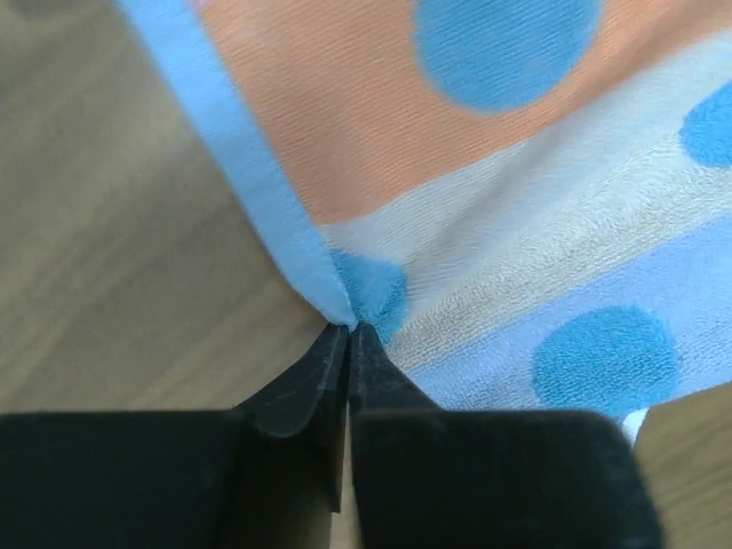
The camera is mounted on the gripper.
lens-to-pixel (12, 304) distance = 5.5 inches.
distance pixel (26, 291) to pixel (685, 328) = 8.5 inches.
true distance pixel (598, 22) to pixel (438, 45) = 1.6 inches.
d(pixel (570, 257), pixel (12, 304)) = 7.0 inches.
